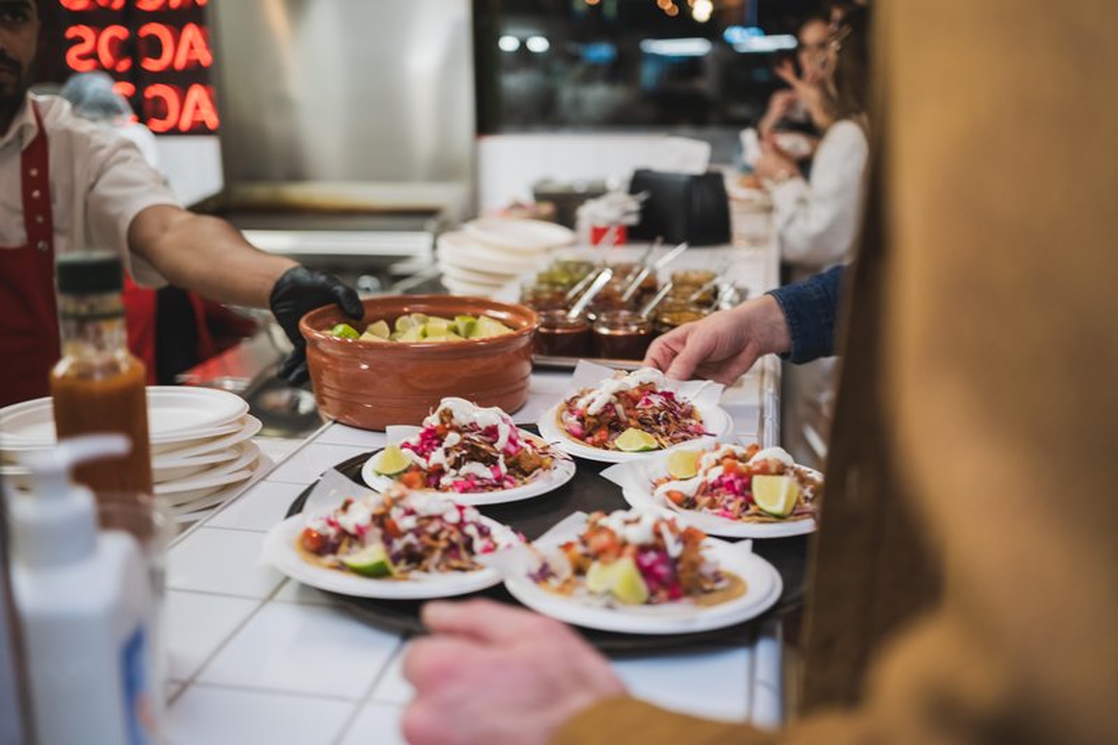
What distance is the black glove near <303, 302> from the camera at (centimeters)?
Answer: Roughly 167.3 centimetres.
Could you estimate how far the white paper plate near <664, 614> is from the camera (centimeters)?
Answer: Roughly 108.8 centimetres.
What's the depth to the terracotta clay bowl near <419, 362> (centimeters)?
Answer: Roughly 148.6 centimetres.
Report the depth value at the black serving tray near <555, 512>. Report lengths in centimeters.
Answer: Roughly 129.3 centimetres.
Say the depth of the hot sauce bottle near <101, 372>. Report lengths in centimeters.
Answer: Roughly 106.9 centimetres.
